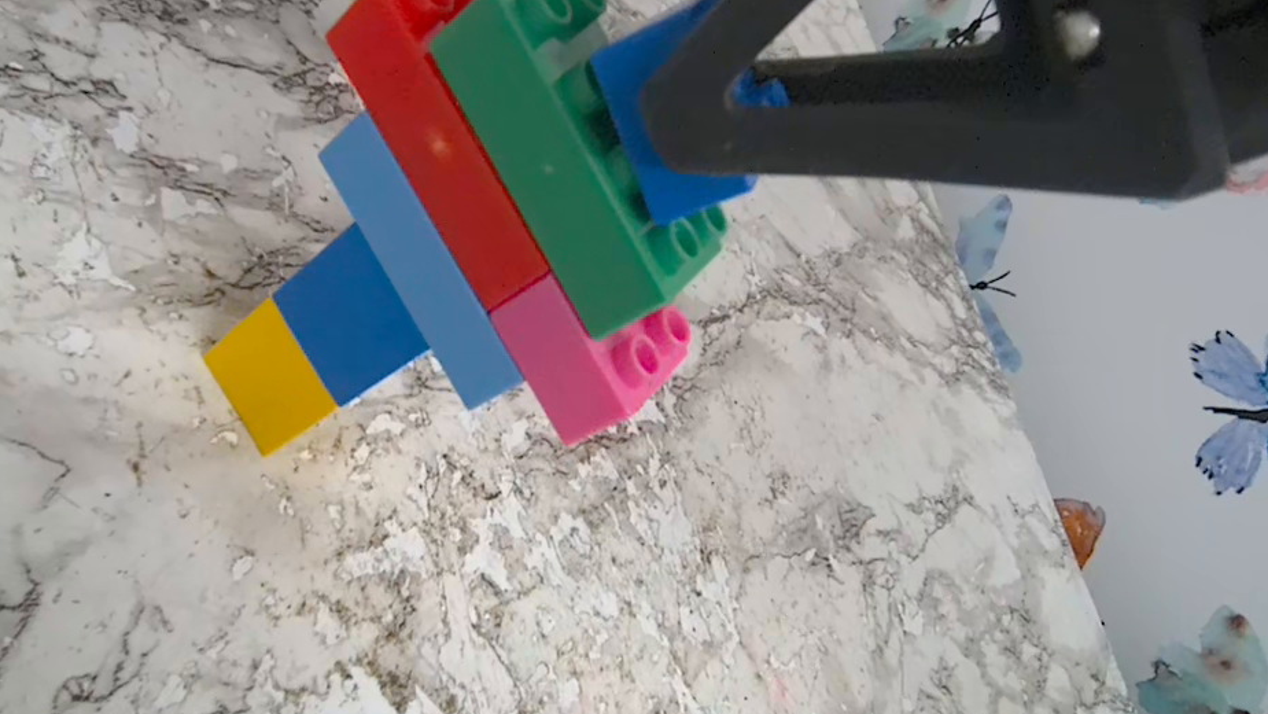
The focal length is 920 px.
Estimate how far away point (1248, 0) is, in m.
0.10
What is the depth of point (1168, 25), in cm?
10.2
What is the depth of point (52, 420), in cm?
22.2
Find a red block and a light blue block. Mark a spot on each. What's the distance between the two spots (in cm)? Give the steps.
Red block: pixel (387, 28), depth ≈ 16.2 cm
Light blue block: pixel (406, 239), depth ≈ 18.0 cm
Difference across the image ≈ 3.3 cm
Depth difference = 18.0 - 16.2 = 1.8 cm
Total distance = √(difference across the image² + depth difference²) = √(3.3² + 1.8²) = 3.8 cm
